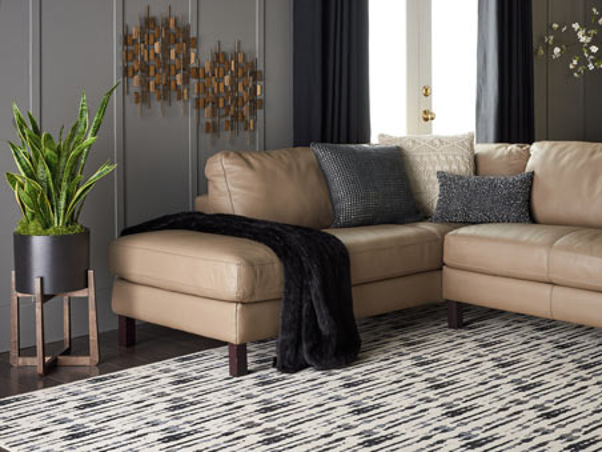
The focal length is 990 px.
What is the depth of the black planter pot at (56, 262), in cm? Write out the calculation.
Endpoints: (13, 261), (90, 262)
Actual size ~ 30.1 cm
Size in the image = sqrt((90 - 13)**2 + (262 - 261)**2) = 77 px
Distance from the camera = focal length * actual size / size in the image = 990 * 30.1 / 77 = 387.0 cm
